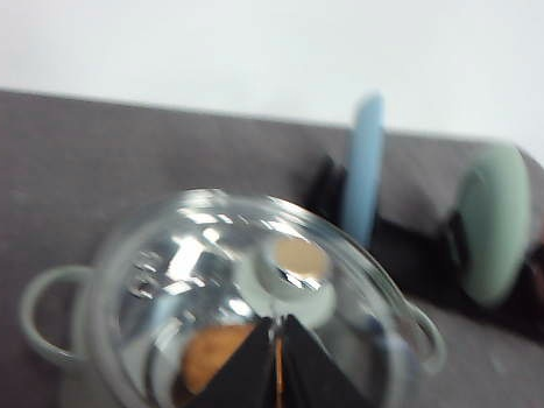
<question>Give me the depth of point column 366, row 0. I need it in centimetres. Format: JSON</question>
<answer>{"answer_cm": 79.0}</answer>
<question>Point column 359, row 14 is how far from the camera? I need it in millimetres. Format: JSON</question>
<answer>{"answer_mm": 801}</answer>
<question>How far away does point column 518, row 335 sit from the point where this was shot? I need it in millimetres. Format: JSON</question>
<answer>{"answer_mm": 676}</answer>
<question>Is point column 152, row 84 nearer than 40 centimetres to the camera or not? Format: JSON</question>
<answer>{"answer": false}</answer>
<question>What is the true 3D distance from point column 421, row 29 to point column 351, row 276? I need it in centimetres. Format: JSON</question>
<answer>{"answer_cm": 55.9}</answer>
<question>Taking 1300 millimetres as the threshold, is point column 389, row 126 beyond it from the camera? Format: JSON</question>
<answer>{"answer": false}</answer>
